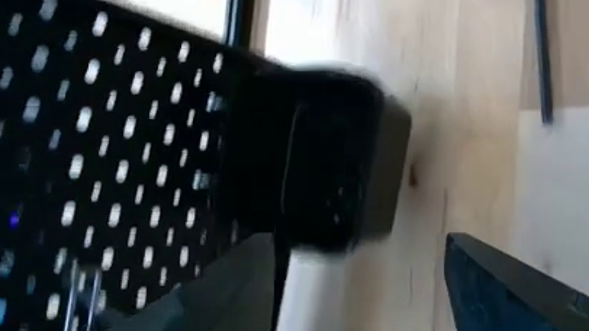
Find the real distance, not the image one, between pixel column 505, row 234 and pixel column 23, row 185. Somewhere around 259 millimeters.
Measure how far pixel column 351, row 51 and pixel column 129, row 45 are from each other. About 180 millimeters, straight-line.
Which has the larger depth value, pixel column 198, row 304 or pixel column 129, row 45? I think pixel column 129, row 45.
What distance separates pixel column 351, row 51 from the camera? Roughly 378 millimeters.
Which is closer: pixel column 209, row 22, pixel column 398, row 157? Pixel column 398, row 157 is nearer.
